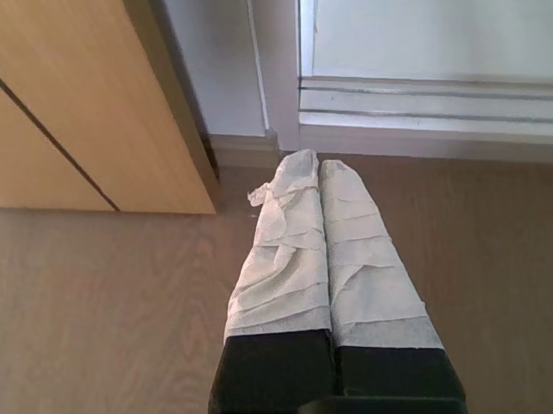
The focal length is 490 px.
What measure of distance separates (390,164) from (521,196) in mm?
198

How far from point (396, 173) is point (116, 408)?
0.511m

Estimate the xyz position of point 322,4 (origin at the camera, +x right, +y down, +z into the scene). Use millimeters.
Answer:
(75, -333, 794)

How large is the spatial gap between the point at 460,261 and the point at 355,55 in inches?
13.64

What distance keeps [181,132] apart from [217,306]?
0.274 m

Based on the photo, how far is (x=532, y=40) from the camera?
75.5 cm

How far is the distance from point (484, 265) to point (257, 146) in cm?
36.5

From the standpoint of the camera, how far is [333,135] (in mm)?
735

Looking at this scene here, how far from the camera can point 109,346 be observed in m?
0.652

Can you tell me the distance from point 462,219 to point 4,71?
0.610 m

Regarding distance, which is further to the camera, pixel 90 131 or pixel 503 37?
pixel 503 37

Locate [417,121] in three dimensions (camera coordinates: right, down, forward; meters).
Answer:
(0.204, -0.125, 0.713)

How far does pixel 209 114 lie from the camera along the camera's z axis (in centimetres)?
65.5

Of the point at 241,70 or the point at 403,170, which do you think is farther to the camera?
the point at 403,170

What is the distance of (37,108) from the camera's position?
464mm

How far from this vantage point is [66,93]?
1.436 ft

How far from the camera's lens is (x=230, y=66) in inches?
22.18

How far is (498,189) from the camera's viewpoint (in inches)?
29.22

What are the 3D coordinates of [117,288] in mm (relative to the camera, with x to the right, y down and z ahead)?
(-223, 112, 682)

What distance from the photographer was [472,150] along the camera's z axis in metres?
0.744

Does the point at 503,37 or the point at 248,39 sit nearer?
the point at 248,39
